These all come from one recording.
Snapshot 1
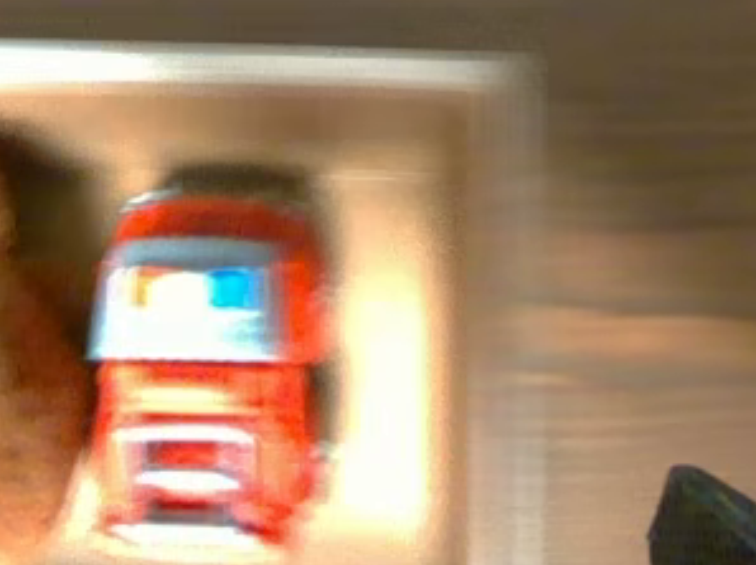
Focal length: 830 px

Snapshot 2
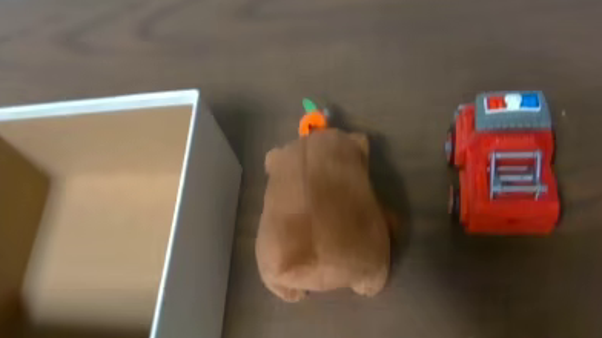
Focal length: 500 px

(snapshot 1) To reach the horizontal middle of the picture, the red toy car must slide right.
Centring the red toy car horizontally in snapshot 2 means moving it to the left.
